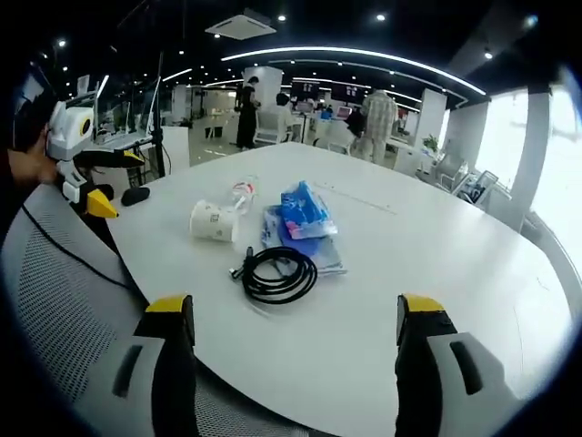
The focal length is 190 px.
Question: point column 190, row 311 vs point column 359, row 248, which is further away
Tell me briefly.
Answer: Point column 359, row 248.

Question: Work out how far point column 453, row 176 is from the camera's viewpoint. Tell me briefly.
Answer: 193.5 cm, roughly.

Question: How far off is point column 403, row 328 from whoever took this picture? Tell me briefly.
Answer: It's about 7.6 cm away.

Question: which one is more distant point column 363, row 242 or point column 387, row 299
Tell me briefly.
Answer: Probably point column 363, row 242.

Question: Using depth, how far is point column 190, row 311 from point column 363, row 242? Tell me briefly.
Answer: approx 37.1 cm

